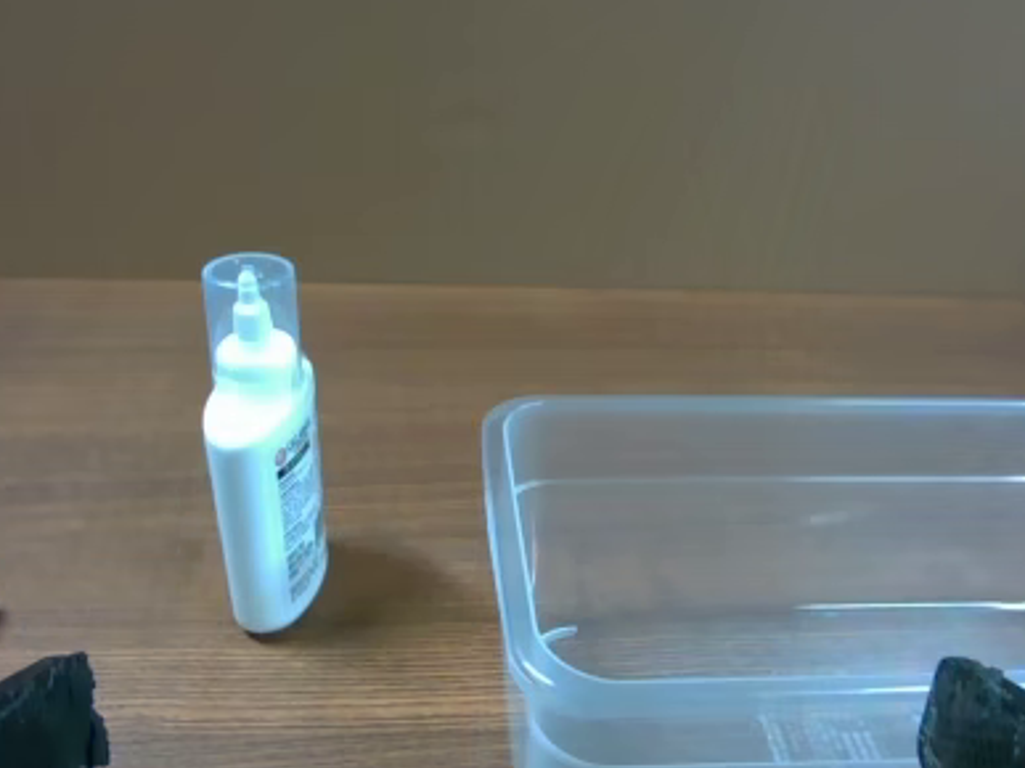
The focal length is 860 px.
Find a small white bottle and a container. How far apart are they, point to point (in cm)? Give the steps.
Small white bottle: at (258, 417), depth ≈ 28.5 cm
Container: at (764, 549), depth ≈ 33.8 cm
Gap in the image plane ≈ 19.0 cm
Depth gap = 33.8 - 28.5 = 5.3 cm
Total distance = √(gap in the image plane² + depth gap²) = √(19.0² + 5.3²) = 19.7 cm
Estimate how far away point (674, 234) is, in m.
0.62
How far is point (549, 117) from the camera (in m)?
0.57
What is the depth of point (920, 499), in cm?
32.9
